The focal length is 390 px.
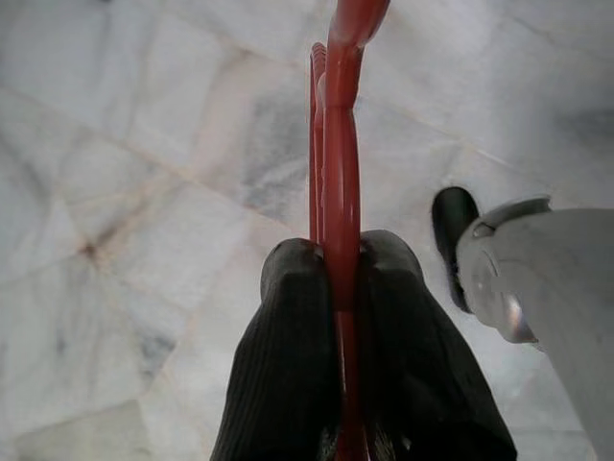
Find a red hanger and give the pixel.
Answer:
(341,144)

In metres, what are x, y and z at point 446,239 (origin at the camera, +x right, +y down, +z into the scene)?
(0.202, 0.016, 0.573)

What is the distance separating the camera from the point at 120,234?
2.524 feet

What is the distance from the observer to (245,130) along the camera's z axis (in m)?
0.695

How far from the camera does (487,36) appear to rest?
58.8 centimetres

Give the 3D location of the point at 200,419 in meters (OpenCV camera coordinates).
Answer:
(-0.213, 0.371, 0.748)

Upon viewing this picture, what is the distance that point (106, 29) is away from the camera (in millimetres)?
807

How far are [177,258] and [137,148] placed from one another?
0.241 meters

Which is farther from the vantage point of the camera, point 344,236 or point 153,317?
point 153,317

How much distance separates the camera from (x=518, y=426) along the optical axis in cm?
61.1

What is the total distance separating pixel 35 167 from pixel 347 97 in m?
0.994

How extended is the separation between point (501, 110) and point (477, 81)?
0.059 meters

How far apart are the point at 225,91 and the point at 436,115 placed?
0.368 metres

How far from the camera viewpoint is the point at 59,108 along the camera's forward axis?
842mm

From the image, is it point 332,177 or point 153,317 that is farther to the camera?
point 153,317

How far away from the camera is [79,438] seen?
33.90 inches

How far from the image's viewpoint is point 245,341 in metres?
0.065

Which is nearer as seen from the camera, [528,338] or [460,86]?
[528,338]
